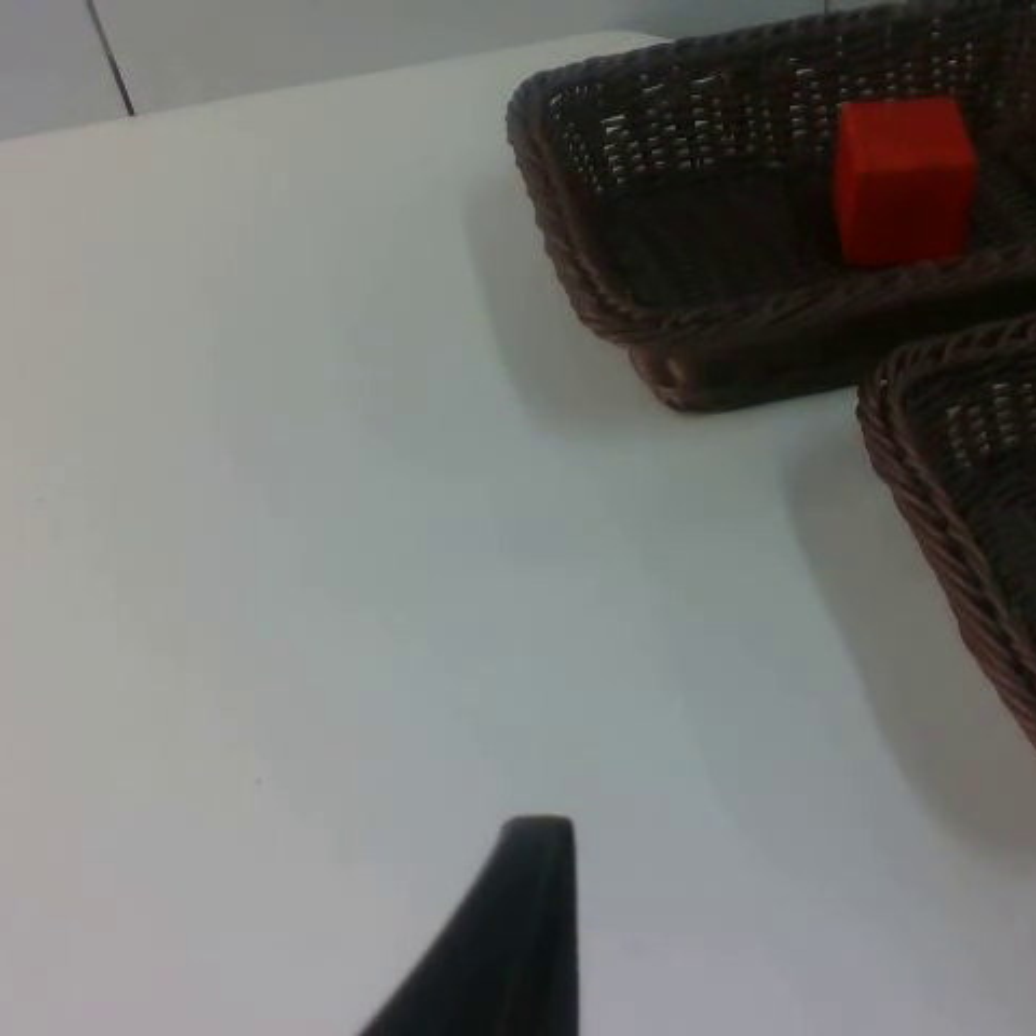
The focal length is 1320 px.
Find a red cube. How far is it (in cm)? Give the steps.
Location: (907, 180)
Edges: (834, 181), (974, 181)
Span in the image = 974 − 834 = 140 px
Real span ≈ 5.8 cm
Distance from the camera = focal length × real span / span in the image = 1320 × 5.8 / 140 = 54.7 cm
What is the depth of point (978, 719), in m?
0.453
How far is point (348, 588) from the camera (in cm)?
50.3
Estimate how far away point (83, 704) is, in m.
0.475
